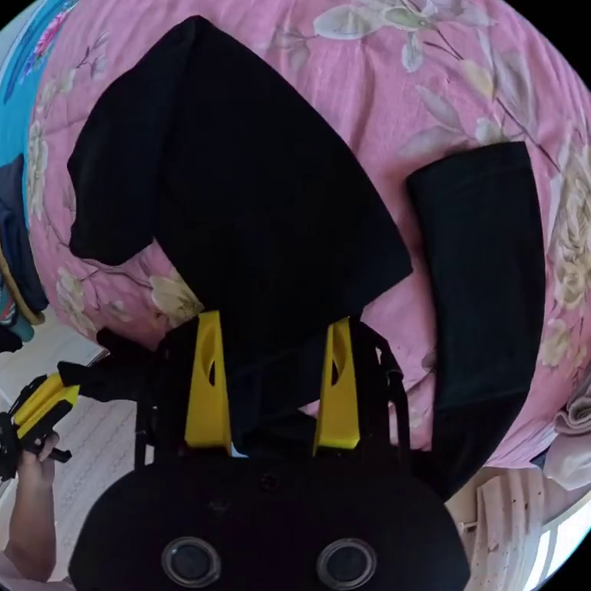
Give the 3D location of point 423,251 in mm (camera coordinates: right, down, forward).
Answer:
(84, -30, 129)

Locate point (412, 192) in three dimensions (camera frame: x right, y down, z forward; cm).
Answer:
(7.1, -6.2, 11.3)

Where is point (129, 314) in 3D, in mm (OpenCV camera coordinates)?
(-187, 19, 198)

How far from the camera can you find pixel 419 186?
0.110m

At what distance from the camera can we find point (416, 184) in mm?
110

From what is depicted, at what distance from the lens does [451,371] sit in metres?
0.156

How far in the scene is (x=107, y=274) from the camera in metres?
0.176

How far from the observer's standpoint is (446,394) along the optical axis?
0.557ft

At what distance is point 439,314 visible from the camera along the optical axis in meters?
0.140

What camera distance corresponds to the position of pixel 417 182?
0.359ft

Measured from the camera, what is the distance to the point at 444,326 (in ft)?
0.467

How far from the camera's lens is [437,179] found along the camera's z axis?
106 millimetres
